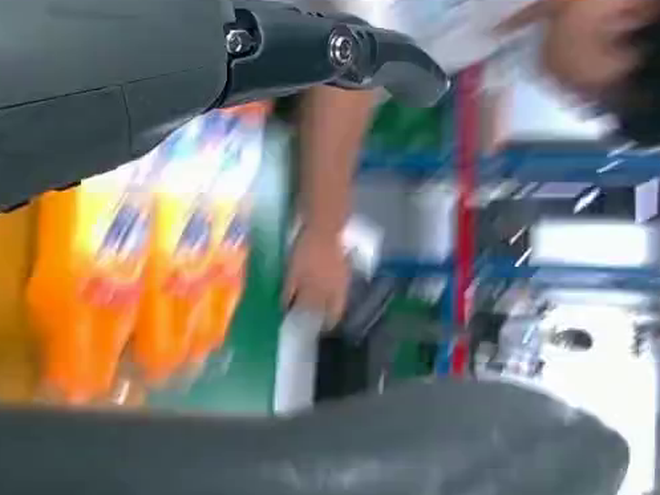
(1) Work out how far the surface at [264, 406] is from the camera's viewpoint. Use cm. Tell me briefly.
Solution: Looks like 78.2 centimetres.
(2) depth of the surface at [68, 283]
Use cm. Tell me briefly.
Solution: 37.2 centimetres, roughly.
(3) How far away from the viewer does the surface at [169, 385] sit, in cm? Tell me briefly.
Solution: I'd say 57.1 centimetres.
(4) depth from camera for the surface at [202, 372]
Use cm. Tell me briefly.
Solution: Estimated at 62.8 centimetres.
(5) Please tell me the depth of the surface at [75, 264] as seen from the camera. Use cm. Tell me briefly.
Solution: Estimated at 37.2 centimetres.
